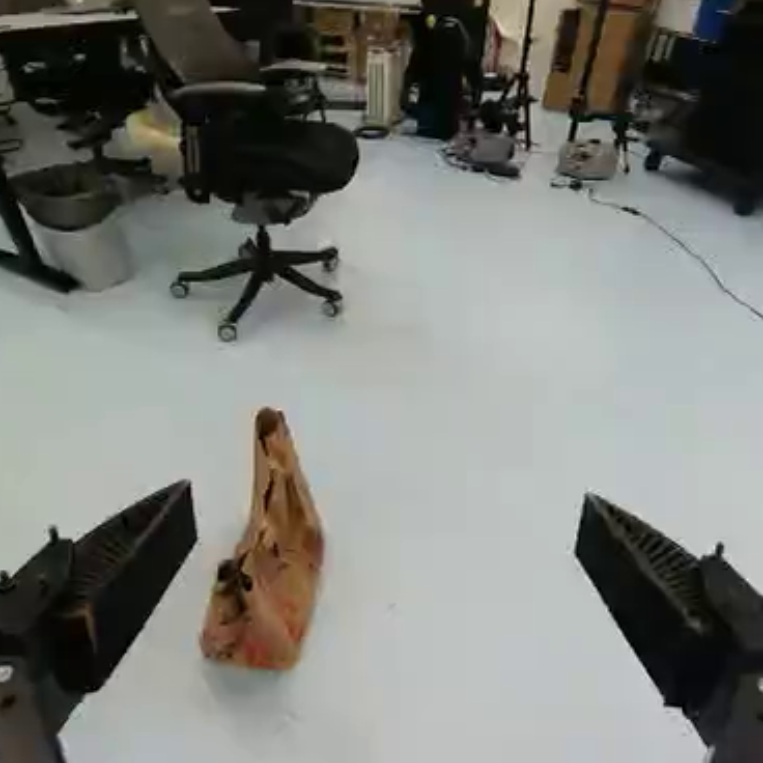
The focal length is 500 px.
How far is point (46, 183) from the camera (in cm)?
187.1
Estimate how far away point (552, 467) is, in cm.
132.1
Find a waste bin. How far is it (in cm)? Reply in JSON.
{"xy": [69, 200], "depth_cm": 170.4}
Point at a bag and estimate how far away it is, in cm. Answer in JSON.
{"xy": [264, 598], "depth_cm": 83.0}
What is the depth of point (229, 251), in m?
2.265
